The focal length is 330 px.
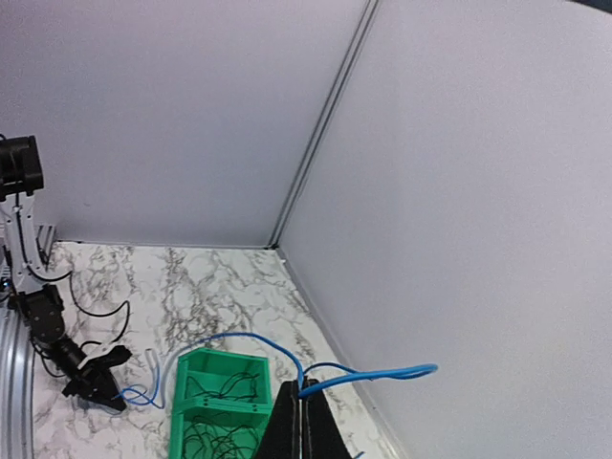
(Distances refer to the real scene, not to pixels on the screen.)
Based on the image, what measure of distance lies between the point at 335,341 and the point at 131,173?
713 millimetres

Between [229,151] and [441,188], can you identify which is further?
[229,151]

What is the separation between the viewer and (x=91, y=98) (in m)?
0.651

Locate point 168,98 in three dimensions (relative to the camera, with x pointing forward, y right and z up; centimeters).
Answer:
(74.0, -32.4, 32.2)

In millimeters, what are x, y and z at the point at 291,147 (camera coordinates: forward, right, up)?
(976, -21, 238)

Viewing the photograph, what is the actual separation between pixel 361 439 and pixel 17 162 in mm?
826

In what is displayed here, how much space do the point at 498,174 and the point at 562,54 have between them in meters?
0.251

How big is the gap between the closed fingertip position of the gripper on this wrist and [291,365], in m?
0.695

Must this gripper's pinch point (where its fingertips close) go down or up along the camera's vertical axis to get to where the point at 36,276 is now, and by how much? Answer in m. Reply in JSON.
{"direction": "down", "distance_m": 0.029}

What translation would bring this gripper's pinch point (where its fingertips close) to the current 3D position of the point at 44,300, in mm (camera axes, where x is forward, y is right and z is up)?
(313, -403, -65)

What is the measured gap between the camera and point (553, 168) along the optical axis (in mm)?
416

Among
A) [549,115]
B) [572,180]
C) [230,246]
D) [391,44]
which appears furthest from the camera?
[230,246]

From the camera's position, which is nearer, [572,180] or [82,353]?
[572,180]

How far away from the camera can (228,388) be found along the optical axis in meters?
0.616

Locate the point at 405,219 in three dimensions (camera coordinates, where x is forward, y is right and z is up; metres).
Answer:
(0.689, 0.233, 0.016)

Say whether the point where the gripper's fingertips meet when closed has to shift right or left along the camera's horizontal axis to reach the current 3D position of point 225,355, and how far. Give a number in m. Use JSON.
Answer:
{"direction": "left", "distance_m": 0.144}

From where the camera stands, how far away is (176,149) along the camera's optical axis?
832 mm

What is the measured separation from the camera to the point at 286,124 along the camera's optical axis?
0.922 m

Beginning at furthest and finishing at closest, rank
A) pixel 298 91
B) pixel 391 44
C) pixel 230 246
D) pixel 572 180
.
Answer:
pixel 230 246 > pixel 298 91 > pixel 391 44 > pixel 572 180

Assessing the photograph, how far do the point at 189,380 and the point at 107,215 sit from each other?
1.770 ft

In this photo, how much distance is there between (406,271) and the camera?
67.6cm

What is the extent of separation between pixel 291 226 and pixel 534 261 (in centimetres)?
76.8

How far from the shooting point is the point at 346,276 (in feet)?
2.764

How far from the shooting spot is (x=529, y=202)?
0.453m

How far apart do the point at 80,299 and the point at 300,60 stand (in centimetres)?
82.1

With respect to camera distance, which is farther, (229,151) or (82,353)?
(229,151)

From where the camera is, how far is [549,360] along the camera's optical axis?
15.41 inches
